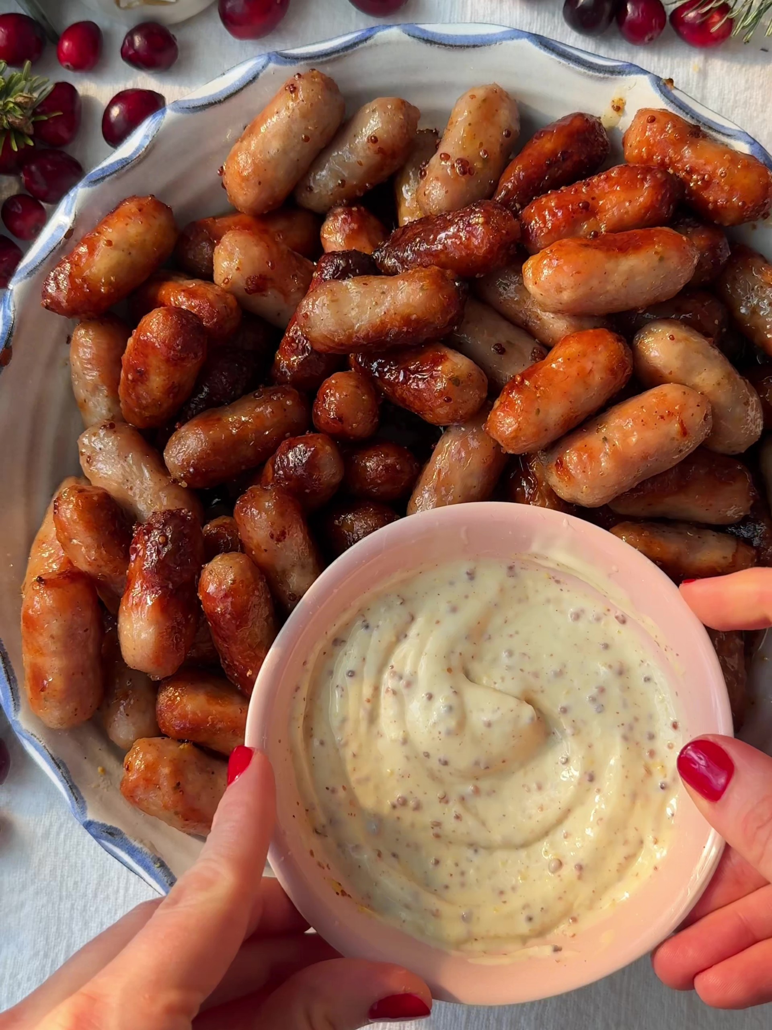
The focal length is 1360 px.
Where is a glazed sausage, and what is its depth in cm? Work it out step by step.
Position in the image: (609, 272)
Endpoints: (525, 284), (696, 258)
Size in pixels = sqrt((696 - 525)^2 + (284 - 258)^2) = 173 px
Actual size: about 4.3 cm
Distance from the camera = focal length * actual size / size in pixels = 1360 * 4.3 / 173 = 33.8 cm
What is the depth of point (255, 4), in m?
0.41
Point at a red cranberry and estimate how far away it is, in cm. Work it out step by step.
Position in the image: (61, 120)
Endpoints: (50, 145), (68, 83)
Size in pixels = sqrt((68 - 50)^2 + (145 - 83)^2) = 65 px
Actual size: about 2.0 cm
Distance from the camera = focal length * actual size / size in pixels = 1360 * 2.0 / 65 = 41.8 cm
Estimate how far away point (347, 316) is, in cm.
34.9
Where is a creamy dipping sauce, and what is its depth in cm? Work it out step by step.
Position in the image: (486, 754)
Endpoints: (393, 584), (582, 924)
Size in pixels = sqrt((582 - 393)^2 + (924 - 584)^2) = 389 px
Actual size: about 9.6 cm
Distance from the camera = focal length * actual size / size in pixels = 1360 * 9.6 / 389 = 33.6 cm
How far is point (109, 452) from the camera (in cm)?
36.9
